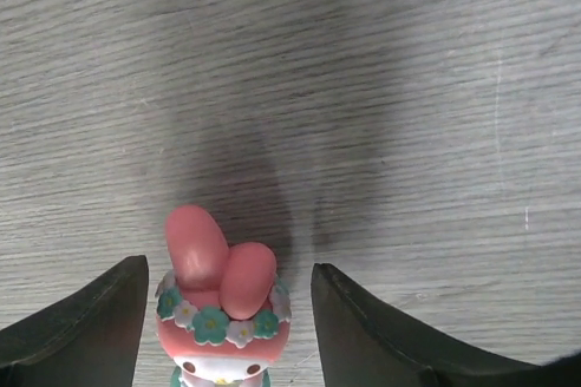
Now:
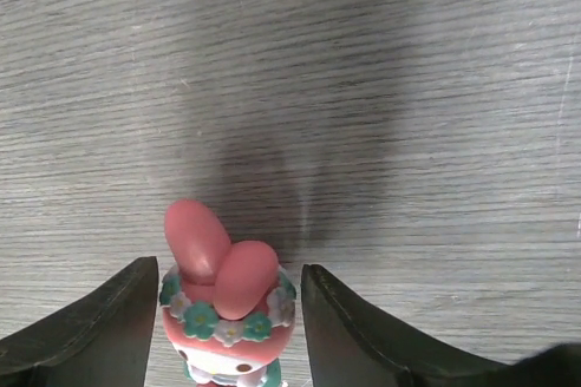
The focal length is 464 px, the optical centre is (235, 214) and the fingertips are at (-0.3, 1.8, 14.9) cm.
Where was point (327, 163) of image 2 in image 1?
[286, 172]
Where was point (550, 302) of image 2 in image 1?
[508, 294]
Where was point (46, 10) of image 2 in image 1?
[7, 38]
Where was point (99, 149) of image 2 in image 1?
[67, 170]
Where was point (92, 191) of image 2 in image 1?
[63, 212]
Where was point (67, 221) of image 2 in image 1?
[40, 242]
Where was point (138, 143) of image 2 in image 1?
[104, 162]
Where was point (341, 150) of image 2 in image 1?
[297, 159]
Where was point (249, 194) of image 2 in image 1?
[214, 206]
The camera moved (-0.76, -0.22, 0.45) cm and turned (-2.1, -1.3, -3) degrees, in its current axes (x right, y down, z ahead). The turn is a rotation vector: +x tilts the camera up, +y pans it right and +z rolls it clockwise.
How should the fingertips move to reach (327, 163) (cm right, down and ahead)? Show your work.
Same point in image 1: (286, 172)
Lens distortion: small
Corrected for the turn = (286, 172) rotated by (2.1, 1.3, 3) degrees = (299, 158)
Shift in x = 299 − 327 = -28 px
Pixels from centre = 299 − 235 = 64 px
Depth = (focal length × move right − pixels from centre × move ahead) / shift = (464 × (-0.76) − 64 × 0.45) / (-28) = (-352.64 − 28.8) / (-28) = -381.44 / (-28) = 13.6 cm
Right of the camera = (x − centre x) × depth / focal length = (327 − 235) × 13.6 / 464 = 2.7 cm
Down from the camera = (y − centre y) × depth / focal length = (163 − 214) × 13.6 / 464 = -1.5 cm
Offset = (right, down, depth) − fingertips = (2.7, -1.5, 13.6) − (-0.3, 1.8, 14.9) = (3.0, -3.3, -1.3) cm
Between the fingers? no
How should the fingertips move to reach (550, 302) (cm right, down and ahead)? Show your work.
Same point in image 1: (508, 294)
Lens distortion: small
Corrected for the turn = (508, 294) rotated by (2.1, 1.3, 3) degrees = (516, 292)
Shift in x = 516 − 550 = -34 px
Pixels from centre = 516 − 235 = 281 px
Depth = (focal length × move right − pixels from centre × move ahead) / shift = (464 × (-0.76) − 281 × 0.45) / (-34) = (-352.64 − 126.45) / (-34) = -479.09 / (-34) = 14.1 cm
Right of the camera = (x − centre x) × depth / focal length = (550 − 235) × 14.1 / 464 = 9.6 cm
Down from the camera = (y − centre y) × depth / focal length = (302 − 214) × 14.1 / 464 = 2.7 cm
Offset = (right, down, depth) − fingertips = (9.6, 2.7, 14.1) − (-0.3, 1.8, 14.9) = (9.9, 0.9, -0.8) cm
Between the fingers? no
